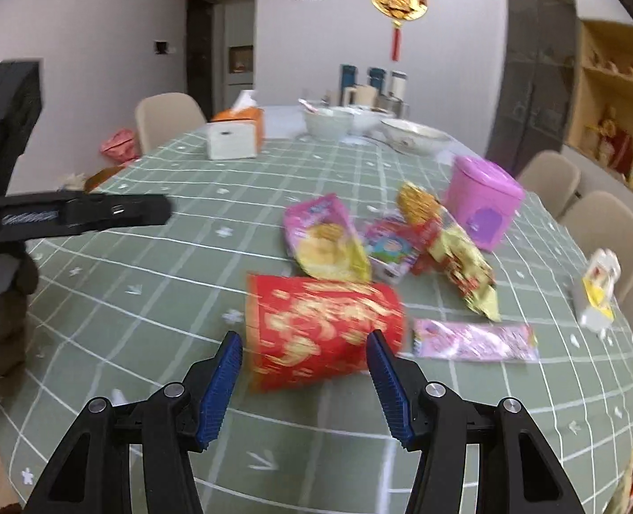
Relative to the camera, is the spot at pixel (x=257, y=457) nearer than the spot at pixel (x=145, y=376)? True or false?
true

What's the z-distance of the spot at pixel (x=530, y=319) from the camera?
0.206 m

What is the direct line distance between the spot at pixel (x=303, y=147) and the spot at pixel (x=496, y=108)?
1.897 m

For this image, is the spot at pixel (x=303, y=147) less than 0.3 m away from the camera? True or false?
false

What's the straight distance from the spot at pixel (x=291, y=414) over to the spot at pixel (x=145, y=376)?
0.098 m

